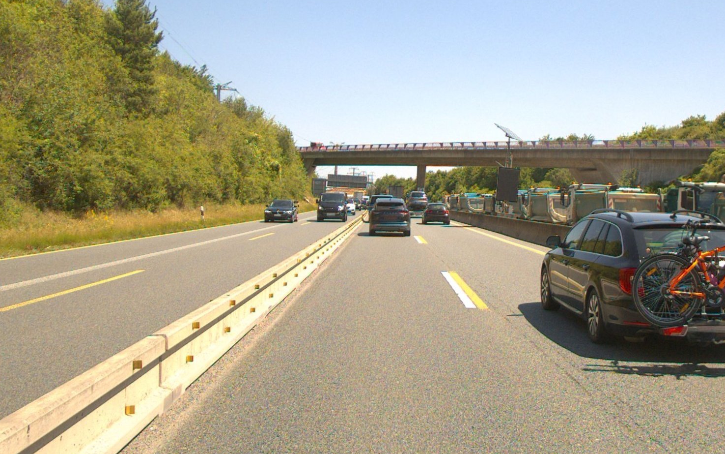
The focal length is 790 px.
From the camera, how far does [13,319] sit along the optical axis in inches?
390

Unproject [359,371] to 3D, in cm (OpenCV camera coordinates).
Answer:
(-2, 124, 724)

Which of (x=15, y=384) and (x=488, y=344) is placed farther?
(x=488, y=344)

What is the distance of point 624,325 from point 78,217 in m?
28.9

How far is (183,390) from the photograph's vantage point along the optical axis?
6.23 m

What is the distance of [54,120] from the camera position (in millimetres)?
30773

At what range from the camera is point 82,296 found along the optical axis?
12409 mm

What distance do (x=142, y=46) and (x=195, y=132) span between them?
13.5 m

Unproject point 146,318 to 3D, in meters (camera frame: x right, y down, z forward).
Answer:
(-2.70, 1.09, 10.16)

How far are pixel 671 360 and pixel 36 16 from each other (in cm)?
3693

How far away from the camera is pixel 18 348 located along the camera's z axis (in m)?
8.24

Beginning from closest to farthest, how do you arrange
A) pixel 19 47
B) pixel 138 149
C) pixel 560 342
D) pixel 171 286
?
pixel 560 342 → pixel 171 286 → pixel 19 47 → pixel 138 149

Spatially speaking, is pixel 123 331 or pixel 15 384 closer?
pixel 15 384

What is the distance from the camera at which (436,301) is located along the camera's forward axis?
484 inches

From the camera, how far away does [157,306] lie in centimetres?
1137

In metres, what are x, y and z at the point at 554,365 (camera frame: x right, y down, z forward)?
(1.82, 1.25, 7.46)

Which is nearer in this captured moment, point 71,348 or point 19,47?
point 71,348

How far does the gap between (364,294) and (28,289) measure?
542 centimetres

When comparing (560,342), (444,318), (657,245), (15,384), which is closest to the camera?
(15,384)

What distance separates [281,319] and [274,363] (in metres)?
2.78

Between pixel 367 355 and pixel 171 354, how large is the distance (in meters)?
2.30

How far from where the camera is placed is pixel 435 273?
16807 mm

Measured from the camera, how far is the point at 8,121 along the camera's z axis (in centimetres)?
2734
